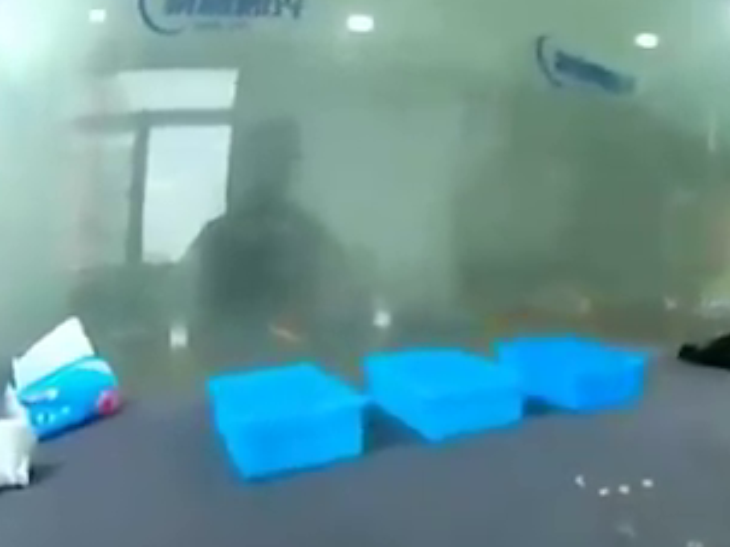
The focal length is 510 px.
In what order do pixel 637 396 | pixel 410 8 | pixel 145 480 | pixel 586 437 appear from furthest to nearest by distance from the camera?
pixel 410 8 > pixel 637 396 > pixel 586 437 > pixel 145 480

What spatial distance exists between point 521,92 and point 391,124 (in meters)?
0.237

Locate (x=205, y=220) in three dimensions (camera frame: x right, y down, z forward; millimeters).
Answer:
(-216, -76, 660)

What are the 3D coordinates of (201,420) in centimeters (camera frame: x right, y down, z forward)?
(-19.4, 15.1, 54.5)

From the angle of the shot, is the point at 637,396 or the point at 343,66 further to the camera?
the point at 343,66

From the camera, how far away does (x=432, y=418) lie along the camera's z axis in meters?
0.447

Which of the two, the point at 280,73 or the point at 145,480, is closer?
the point at 145,480

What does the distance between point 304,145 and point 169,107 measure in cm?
20.2

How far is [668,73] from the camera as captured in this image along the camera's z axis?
89.6 cm

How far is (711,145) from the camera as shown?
0.950 meters

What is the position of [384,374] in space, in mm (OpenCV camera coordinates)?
(19, 104, 525)

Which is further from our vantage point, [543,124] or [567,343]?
[543,124]

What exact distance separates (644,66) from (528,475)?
0.893 m

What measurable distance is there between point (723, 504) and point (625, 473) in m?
0.087

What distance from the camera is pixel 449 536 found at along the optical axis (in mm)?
279

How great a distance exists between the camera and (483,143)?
778 mm

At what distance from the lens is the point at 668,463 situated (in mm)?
340

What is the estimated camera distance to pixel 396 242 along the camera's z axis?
29.34 inches

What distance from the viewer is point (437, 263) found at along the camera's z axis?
76.7 centimetres

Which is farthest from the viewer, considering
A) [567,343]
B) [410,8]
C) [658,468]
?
[410,8]

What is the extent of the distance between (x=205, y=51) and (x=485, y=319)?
1.958ft

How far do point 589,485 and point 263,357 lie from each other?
18.93 inches

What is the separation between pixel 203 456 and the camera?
0.438 m
